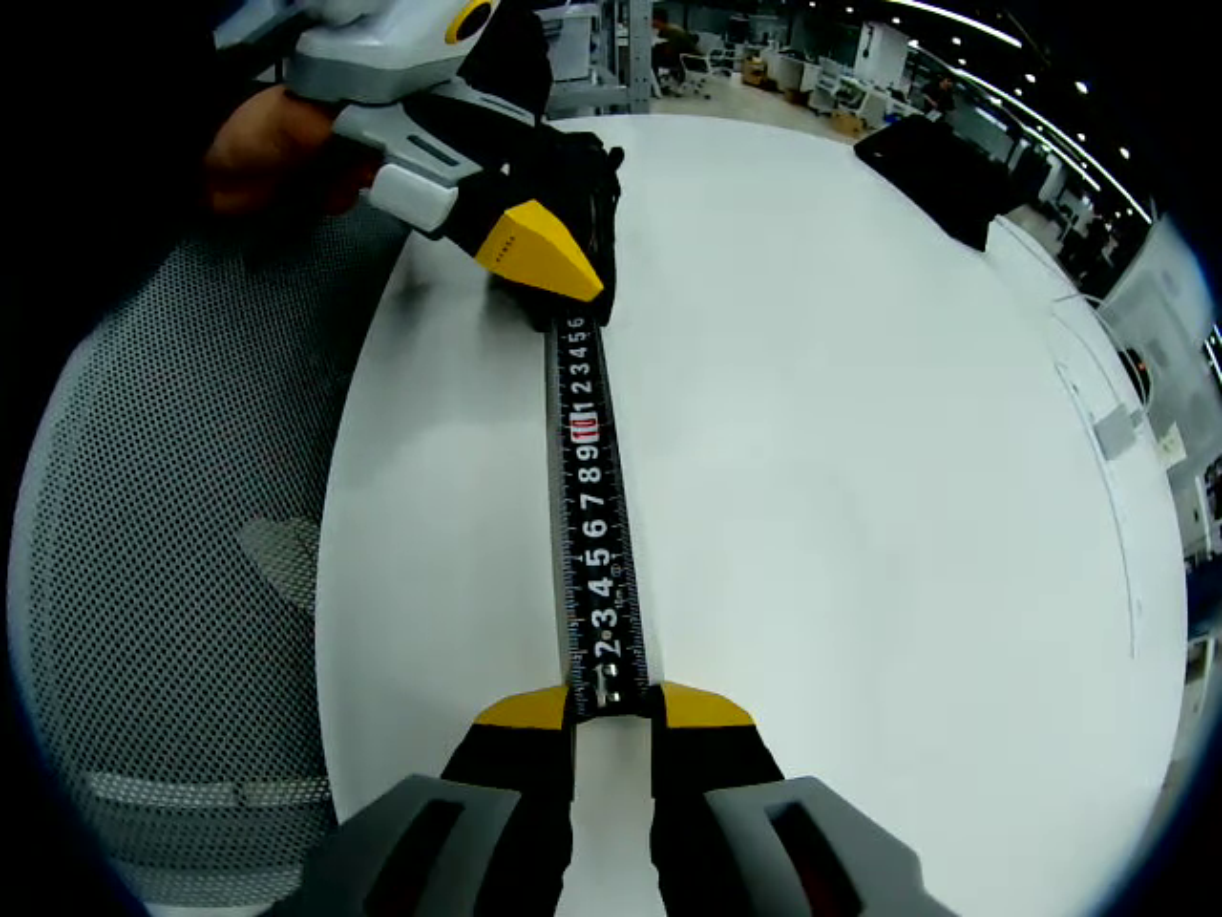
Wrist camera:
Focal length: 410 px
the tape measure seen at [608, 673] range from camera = 10.8 cm
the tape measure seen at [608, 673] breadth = 2.3 cm
